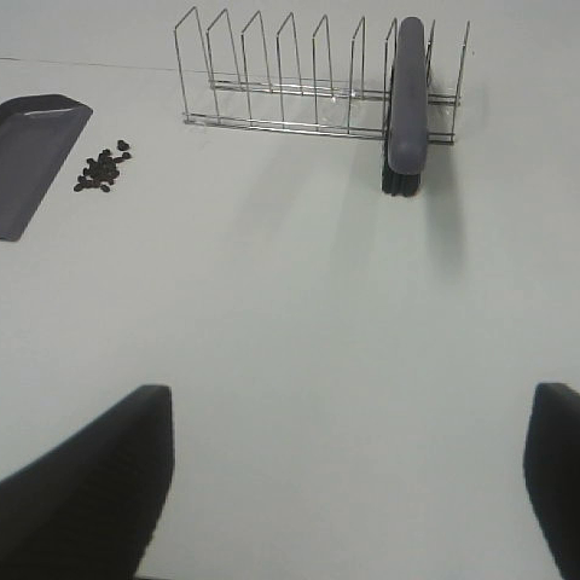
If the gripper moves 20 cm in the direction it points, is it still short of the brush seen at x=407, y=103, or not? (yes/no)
yes
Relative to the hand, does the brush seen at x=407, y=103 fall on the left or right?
right
